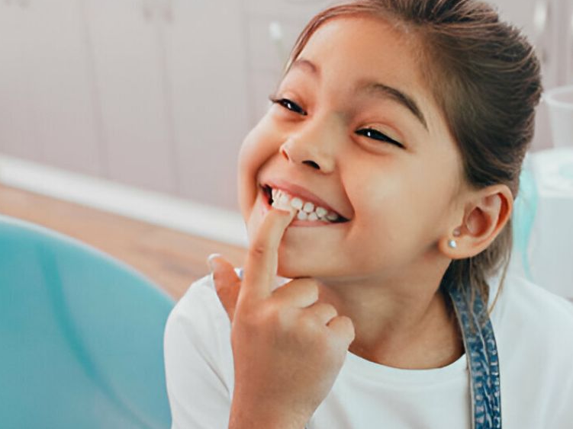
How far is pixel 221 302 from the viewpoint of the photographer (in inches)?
36.6

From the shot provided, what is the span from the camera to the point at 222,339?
3.18 feet

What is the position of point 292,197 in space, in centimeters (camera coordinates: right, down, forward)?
(0, -1, 85)

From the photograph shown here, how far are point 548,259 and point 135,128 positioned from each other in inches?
83.0

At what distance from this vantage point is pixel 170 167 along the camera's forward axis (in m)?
3.34

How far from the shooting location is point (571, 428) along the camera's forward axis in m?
1.00

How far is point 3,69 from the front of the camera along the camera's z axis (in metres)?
3.76

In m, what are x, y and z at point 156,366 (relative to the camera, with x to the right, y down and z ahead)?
(-0.14, 0.16, 1.10)

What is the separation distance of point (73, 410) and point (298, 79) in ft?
1.33

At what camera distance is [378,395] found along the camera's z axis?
974mm

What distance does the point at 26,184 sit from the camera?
3920 millimetres

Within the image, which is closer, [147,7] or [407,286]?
[407,286]

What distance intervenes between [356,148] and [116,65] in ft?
8.54

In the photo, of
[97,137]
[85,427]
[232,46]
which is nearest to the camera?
[85,427]

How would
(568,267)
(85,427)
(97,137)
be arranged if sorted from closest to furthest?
(85,427) → (568,267) → (97,137)

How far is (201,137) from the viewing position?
321 cm

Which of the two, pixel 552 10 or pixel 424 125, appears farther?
pixel 552 10

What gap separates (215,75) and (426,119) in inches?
88.8

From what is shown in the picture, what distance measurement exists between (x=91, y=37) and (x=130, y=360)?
8.06 feet

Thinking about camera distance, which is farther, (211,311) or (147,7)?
(147,7)

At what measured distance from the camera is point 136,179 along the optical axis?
3.47 metres

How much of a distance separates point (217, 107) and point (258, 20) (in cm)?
33

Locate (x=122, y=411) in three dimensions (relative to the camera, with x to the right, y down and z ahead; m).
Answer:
(-0.17, 0.20, 1.07)
